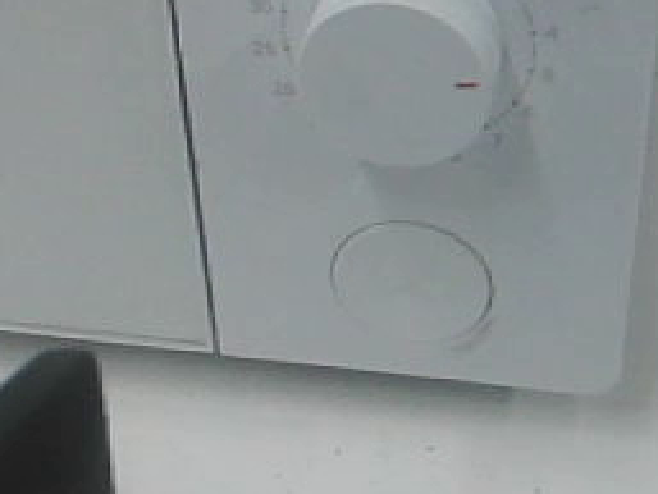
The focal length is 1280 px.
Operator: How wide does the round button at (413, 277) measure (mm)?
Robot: Roughly 35 mm.
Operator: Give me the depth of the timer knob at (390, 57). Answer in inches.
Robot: Roughly 9 in.
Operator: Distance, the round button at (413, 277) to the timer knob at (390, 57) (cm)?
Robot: Roughly 7 cm.
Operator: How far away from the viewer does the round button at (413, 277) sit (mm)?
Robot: Roughly 273 mm.
